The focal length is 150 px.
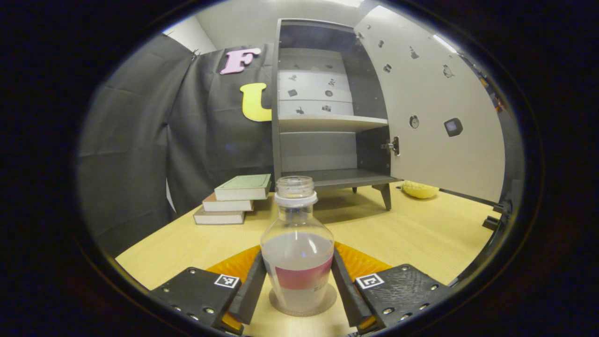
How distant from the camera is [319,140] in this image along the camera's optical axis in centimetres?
65.0

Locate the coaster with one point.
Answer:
(327, 299)

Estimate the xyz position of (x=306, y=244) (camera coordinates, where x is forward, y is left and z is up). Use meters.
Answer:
(0.101, -0.005, -0.064)

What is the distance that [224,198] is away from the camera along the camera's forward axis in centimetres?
43.4

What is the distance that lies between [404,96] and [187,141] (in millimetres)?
1066

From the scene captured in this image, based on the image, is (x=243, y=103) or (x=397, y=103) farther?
(x=243, y=103)

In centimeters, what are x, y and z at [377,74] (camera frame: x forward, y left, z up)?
(39.0, -29.2, 41.0)

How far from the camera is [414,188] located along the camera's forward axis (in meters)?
0.515

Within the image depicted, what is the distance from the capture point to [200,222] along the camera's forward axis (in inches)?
15.26

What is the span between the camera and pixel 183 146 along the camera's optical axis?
27.44 inches

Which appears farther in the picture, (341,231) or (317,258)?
(341,231)

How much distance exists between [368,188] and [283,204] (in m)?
0.770

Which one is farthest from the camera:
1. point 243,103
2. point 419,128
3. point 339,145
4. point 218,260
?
point 243,103

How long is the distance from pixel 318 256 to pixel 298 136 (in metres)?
0.596

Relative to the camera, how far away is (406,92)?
28.9 centimetres

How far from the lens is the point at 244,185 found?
47.7cm

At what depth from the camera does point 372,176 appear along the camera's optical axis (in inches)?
17.88

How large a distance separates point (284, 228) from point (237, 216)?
38.8 centimetres
